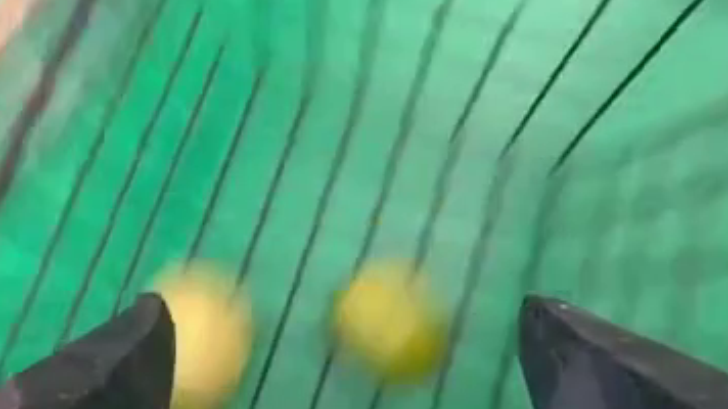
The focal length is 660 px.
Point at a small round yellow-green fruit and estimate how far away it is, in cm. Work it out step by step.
Location: (387, 309)
Edge pixels: (349, 286), (442, 354)
Size in the image = √((442 − 349)² + (354 − 286)²) = 115 px
Real size ≈ 4.8 cm
Distance = focal length × real size ÷ size in the image = 660 × 4.8 ÷ 115 = 27.5 cm
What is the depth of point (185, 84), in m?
0.326
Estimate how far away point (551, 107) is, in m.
0.317
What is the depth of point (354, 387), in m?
0.297
